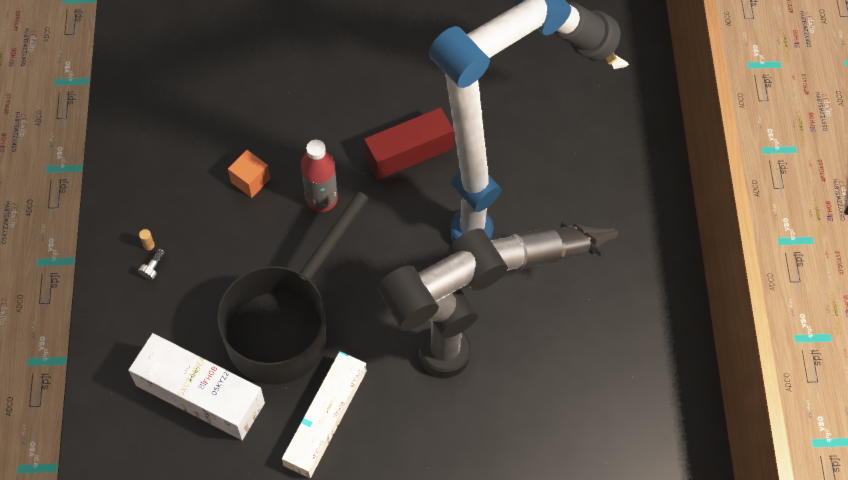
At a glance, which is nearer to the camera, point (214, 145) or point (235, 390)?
point (235, 390)

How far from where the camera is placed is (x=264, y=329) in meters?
2.253

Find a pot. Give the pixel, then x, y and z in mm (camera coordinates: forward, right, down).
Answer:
(280, 314), at (2265, -238, 124)

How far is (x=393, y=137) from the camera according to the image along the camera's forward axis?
2.353 metres

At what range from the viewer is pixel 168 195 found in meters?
2.366

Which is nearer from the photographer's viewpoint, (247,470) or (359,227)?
(247,470)

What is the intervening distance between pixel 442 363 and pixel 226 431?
14.21 inches

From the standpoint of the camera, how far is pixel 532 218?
2357 millimetres

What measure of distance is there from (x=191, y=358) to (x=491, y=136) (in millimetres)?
671

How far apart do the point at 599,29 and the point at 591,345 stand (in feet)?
1.751

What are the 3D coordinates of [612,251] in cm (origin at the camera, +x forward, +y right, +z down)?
(233.1, 32.2, 2.0)

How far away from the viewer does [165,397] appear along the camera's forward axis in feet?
7.148

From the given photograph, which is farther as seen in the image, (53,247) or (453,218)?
(53,247)

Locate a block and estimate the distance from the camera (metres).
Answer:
[249, 173], 2.332 metres

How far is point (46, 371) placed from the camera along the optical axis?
3.160 meters

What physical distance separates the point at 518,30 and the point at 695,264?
0.651m

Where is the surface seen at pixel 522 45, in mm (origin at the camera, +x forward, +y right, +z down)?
(2516, 182, -358)

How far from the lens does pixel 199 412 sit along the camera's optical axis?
2.153 metres

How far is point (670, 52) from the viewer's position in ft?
8.247
